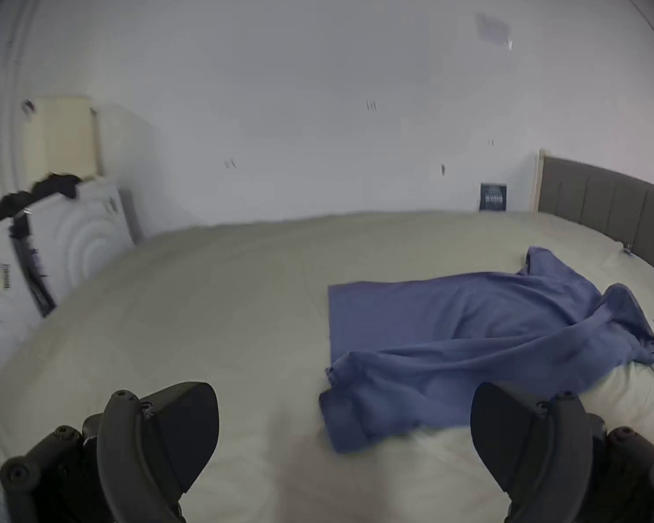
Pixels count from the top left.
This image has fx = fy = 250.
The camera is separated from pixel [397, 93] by 905 mm.
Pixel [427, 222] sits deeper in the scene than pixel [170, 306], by 396 mm.
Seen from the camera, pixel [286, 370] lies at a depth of 328 mm.
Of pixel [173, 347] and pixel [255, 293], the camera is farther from pixel [255, 293].
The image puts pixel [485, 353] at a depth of 300 mm.
